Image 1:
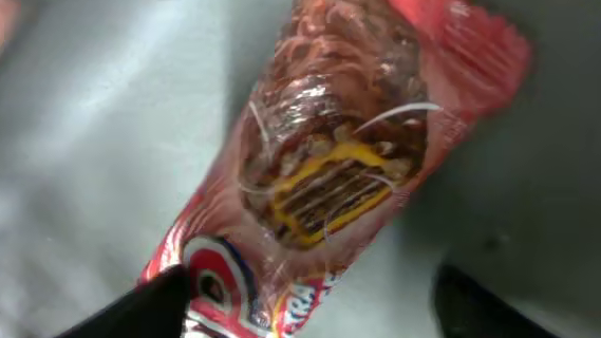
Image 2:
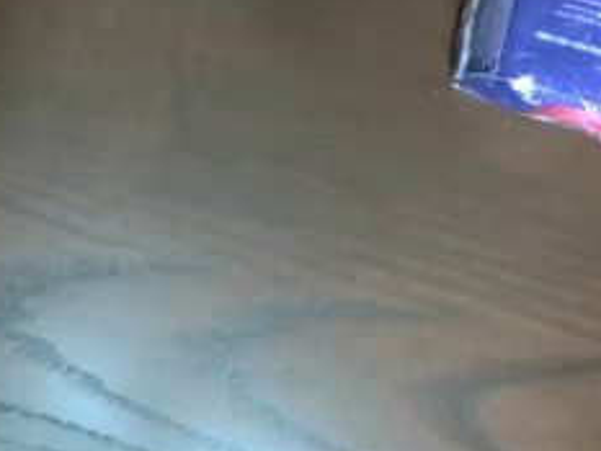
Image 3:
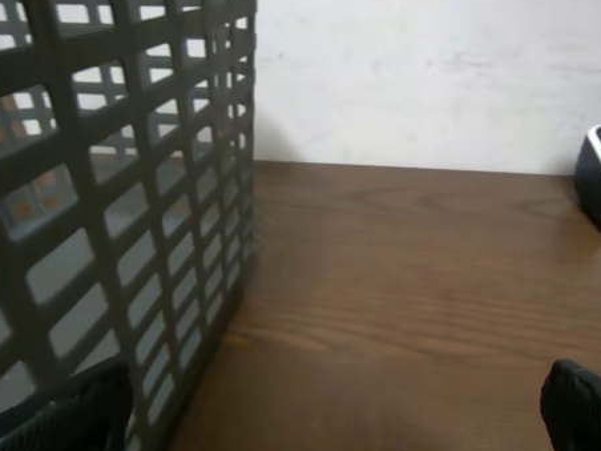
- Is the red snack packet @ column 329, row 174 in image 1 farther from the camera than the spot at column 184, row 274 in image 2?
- no
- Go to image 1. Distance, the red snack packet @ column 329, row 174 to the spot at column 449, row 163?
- 0.036 m
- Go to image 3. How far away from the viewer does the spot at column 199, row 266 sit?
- 0.248 m
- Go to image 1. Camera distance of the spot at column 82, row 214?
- 0.112 m
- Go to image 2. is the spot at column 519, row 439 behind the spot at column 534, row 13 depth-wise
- yes
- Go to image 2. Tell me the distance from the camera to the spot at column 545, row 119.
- 0.376 m
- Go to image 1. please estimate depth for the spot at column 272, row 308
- 0.083 m
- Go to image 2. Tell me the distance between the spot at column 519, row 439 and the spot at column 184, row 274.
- 0.175 m
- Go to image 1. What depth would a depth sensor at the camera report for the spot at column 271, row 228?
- 0.076 m
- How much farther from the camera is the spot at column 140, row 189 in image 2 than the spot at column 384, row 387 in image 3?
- 0.076 m
